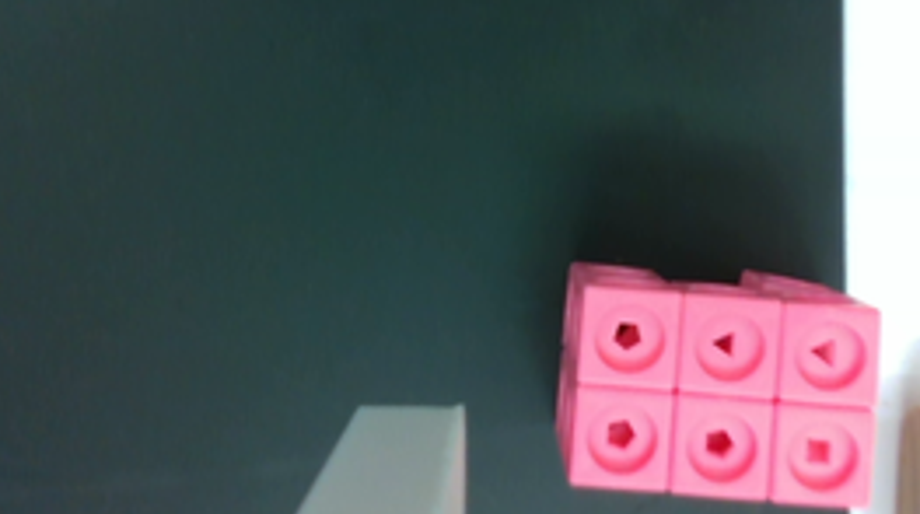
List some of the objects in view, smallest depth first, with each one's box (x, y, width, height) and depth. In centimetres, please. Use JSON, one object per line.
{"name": "pink plastic cube block", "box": [679, 283, 105, 116], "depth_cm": 20.7}
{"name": "pink plastic cube block", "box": [777, 301, 105, 105], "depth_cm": 20.8}
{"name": "pink plastic cube block", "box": [672, 395, 101, 105], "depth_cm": 20.9}
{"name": "pink plastic cube block", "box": [770, 406, 105, 101], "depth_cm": 21.1}
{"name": "pink plastic cube block", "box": [560, 385, 115, 108], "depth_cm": 21.3}
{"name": "pink plastic cube block", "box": [567, 266, 115, 126], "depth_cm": 21.3}
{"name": "pink plastic cube block", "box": [742, 269, 108, 32], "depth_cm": 23.1}

